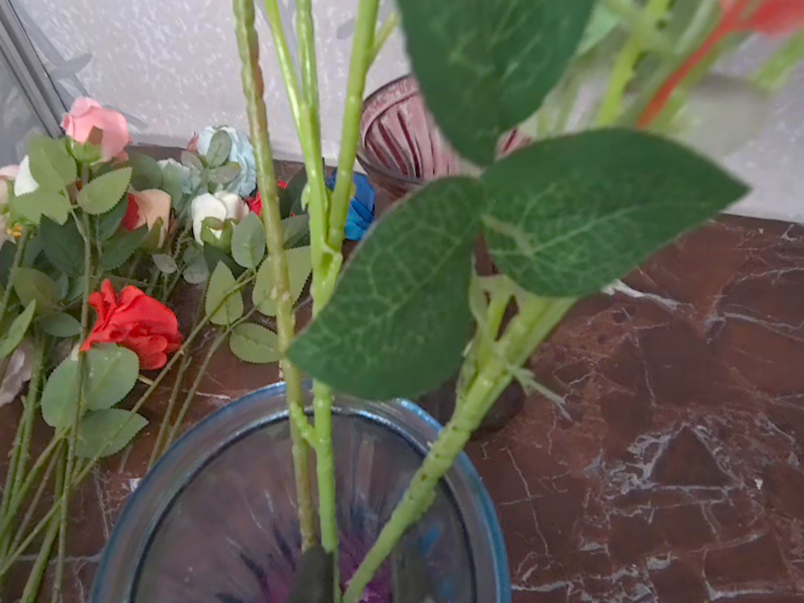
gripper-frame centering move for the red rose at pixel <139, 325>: 6.1 inches left and 5.4 inches down.
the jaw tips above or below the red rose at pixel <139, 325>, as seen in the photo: Below.
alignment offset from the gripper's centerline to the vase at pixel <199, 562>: 1.7 inches left and 2.2 inches down.
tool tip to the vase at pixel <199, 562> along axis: 1.6 inches.
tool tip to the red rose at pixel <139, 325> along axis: 11.1 inches.
